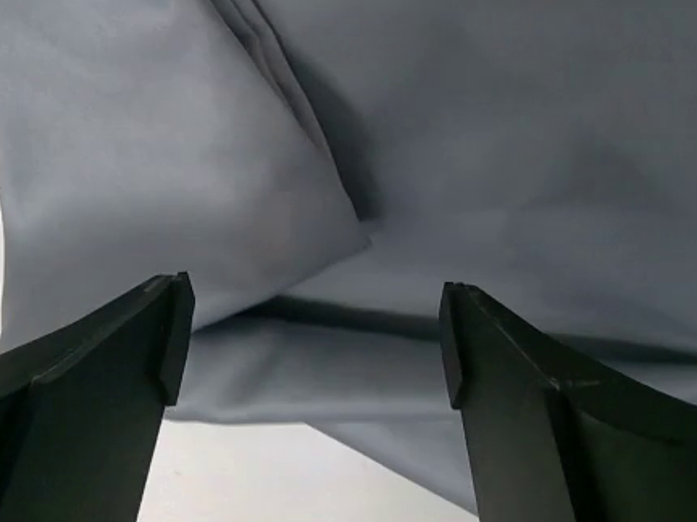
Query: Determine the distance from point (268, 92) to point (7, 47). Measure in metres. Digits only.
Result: 0.079
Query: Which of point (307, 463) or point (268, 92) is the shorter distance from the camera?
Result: point (268, 92)
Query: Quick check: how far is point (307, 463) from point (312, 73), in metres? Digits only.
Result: 0.144
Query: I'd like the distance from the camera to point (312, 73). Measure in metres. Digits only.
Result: 0.160
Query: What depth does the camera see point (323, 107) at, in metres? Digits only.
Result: 0.164
